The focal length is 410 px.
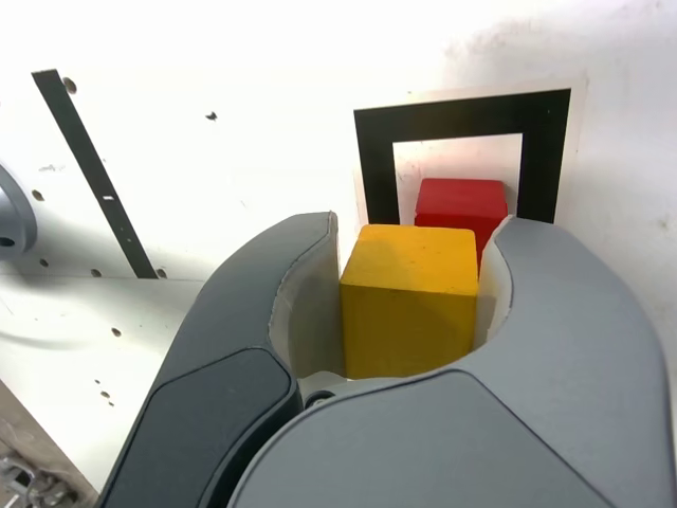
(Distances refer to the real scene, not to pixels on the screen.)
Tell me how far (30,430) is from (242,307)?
9.443 ft

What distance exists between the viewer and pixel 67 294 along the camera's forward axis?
1.162 ft

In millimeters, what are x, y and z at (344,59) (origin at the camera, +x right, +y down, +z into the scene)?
(4, -92, 194)

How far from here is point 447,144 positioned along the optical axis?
204mm

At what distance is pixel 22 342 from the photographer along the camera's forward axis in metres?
0.422

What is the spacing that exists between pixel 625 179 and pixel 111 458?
0.624m

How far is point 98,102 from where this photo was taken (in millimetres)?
240

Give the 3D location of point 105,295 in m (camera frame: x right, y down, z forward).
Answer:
(-0.192, 0.034, 0.342)

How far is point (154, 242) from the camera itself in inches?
11.51

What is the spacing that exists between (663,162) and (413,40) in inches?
4.93

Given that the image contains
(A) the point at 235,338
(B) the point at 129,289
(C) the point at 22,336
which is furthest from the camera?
(C) the point at 22,336

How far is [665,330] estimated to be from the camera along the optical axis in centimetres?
22.9

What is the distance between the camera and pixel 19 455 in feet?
8.079

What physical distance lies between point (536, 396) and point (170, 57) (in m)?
0.230

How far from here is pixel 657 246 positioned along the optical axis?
205mm

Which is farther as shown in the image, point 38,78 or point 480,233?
point 38,78

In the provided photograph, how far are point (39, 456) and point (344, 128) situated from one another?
3056mm

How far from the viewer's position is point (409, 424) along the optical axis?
0.056 m

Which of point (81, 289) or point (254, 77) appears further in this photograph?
point (81, 289)

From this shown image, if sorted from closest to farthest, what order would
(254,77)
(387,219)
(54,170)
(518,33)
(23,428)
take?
(518,33) → (254,77) → (387,219) → (54,170) → (23,428)

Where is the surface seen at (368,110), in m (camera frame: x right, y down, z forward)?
(0.017, -0.071, 0.204)

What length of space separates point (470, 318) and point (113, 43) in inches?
9.01

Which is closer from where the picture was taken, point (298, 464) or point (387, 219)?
point (298, 464)
